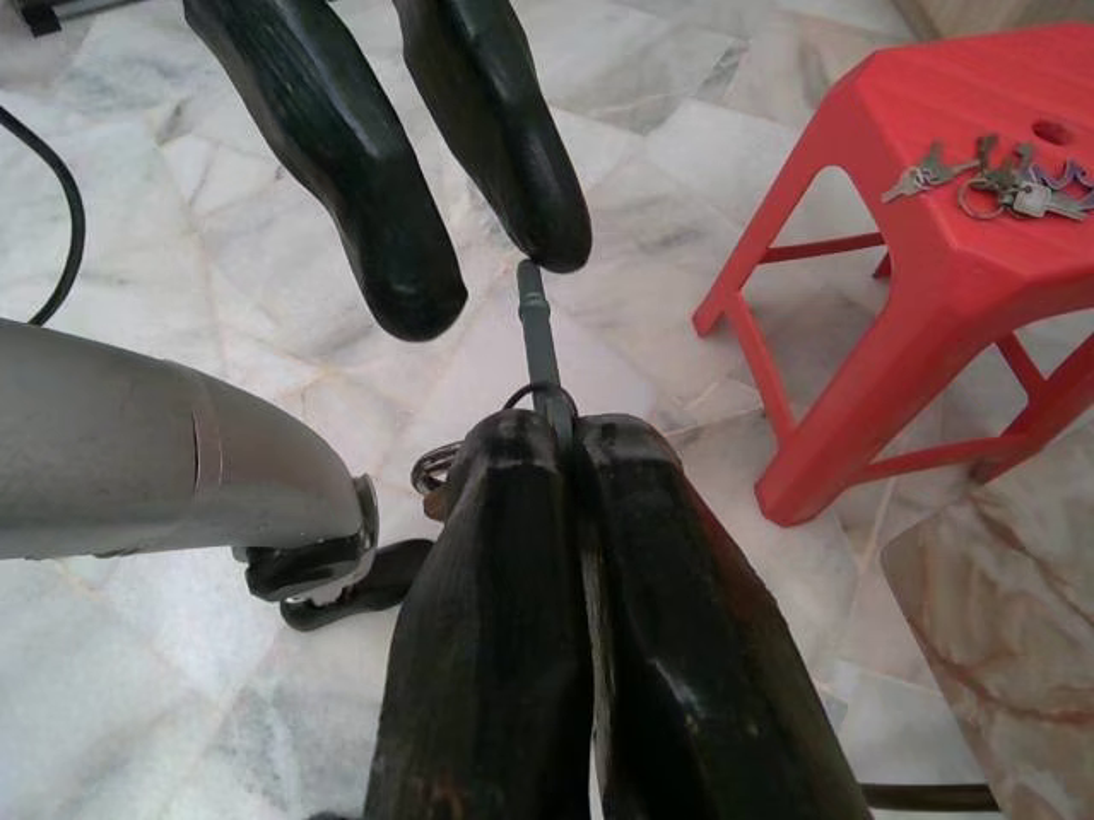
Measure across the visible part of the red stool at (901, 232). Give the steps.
Actual span ≈ 44.4 cm
Opposite edges: (876, 54), (934, 465)
Span in pixels = √((934 - 876)² + (465 - 54)²) = 415 px
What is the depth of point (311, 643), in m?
0.780
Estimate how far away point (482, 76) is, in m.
0.116
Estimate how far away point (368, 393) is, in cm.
94.4
